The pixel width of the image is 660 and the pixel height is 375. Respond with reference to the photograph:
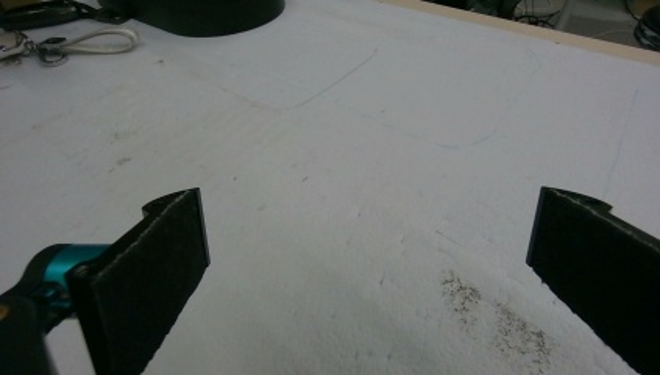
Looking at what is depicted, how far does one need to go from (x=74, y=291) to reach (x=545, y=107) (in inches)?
11.52

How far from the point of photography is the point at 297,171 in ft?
0.710

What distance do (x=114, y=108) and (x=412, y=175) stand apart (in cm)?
24.3

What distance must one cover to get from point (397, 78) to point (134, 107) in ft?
0.716

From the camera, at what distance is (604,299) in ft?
0.241

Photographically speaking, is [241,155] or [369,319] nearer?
[369,319]

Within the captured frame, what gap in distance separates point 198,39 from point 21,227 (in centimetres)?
24.8

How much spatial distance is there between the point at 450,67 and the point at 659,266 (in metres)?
0.266

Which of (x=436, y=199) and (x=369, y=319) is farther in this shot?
(x=436, y=199)

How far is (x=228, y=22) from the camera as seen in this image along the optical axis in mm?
355

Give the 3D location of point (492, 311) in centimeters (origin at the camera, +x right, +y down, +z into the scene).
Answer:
(7.2, 5.5, 15.0)

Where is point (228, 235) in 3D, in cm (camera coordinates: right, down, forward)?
(-5.5, 2.6, 18.5)

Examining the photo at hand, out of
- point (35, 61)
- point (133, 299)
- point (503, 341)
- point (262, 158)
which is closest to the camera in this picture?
point (133, 299)

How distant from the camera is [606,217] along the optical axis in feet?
0.238

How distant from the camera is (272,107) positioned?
267 millimetres

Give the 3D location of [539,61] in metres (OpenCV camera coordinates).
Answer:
(0.185, -0.111, 0.298)

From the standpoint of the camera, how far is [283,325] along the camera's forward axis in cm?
15.0

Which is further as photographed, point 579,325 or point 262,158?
point 262,158

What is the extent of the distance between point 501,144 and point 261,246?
168 mm

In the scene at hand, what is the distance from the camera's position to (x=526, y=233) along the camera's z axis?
17.7 centimetres

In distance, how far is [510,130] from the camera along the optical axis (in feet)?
0.770

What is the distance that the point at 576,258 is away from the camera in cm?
8.0

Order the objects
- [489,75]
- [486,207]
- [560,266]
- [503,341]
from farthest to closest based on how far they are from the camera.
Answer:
1. [489,75]
2. [486,207]
3. [503,341]
4. [560,266]
